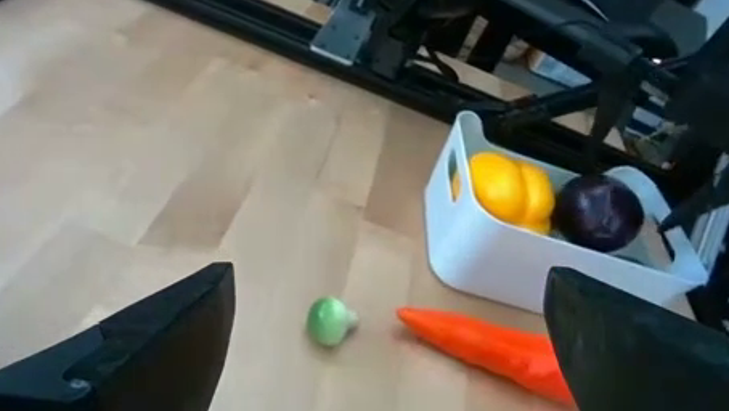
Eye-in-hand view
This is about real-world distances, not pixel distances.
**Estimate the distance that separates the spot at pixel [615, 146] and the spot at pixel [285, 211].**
46.1 centimeters

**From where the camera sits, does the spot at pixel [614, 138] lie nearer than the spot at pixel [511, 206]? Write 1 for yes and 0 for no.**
0

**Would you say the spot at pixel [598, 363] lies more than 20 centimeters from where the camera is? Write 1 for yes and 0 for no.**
0

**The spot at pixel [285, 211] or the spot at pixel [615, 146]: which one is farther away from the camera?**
the spot at pixel [615, 146]

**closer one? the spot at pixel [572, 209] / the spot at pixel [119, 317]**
the spot at pixel [119, 317]

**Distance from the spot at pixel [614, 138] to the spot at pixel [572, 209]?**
40.1 centimeters

